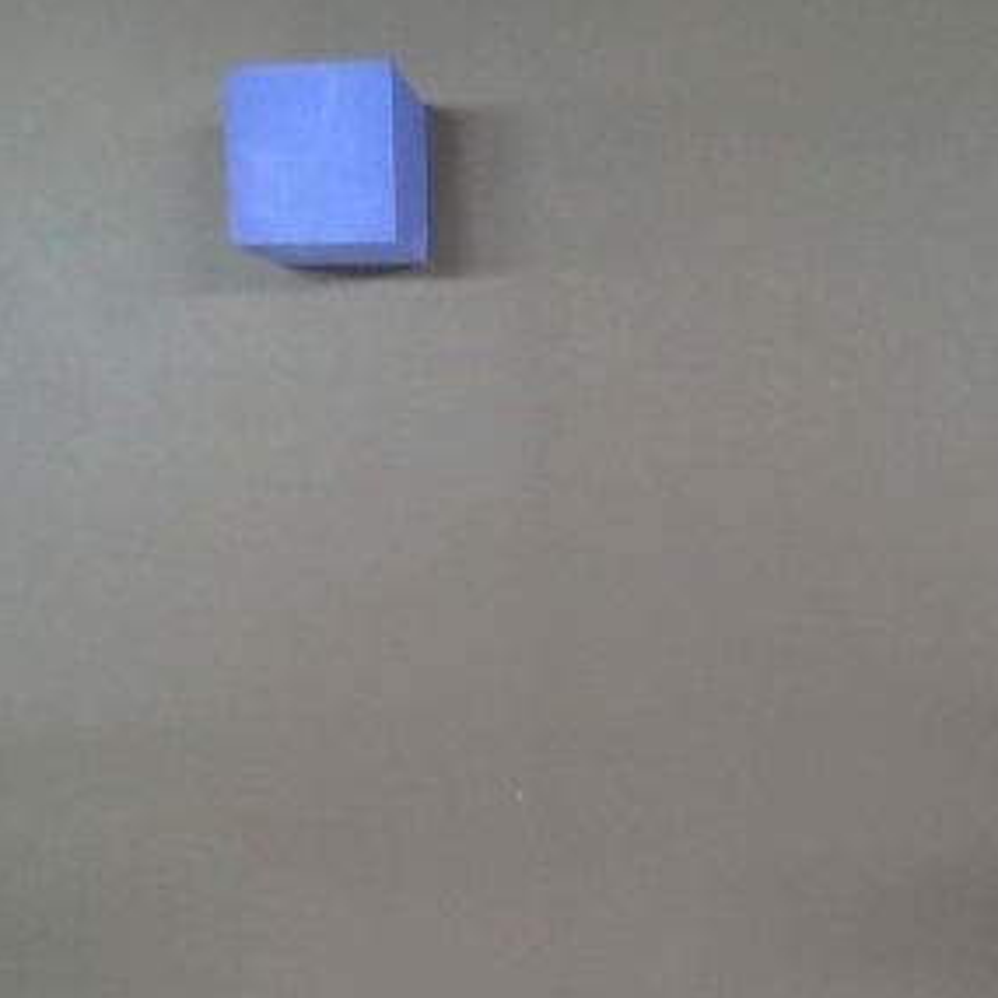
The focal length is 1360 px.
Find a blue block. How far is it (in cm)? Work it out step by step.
Position in the image: (320, 138)
Edge pixels: (230, 166), (426, 161)
Size in pixels = √((426 − 230)² + (166 − 161)²) = 196 px
Actual size ≈ 7.0 cm
Depth = focal length × actual size / size in pixels = 1360 × 7.0 / 196 = 48.6 cm
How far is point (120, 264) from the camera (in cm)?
53.7
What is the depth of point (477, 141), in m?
0.518
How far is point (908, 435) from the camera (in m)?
0.524
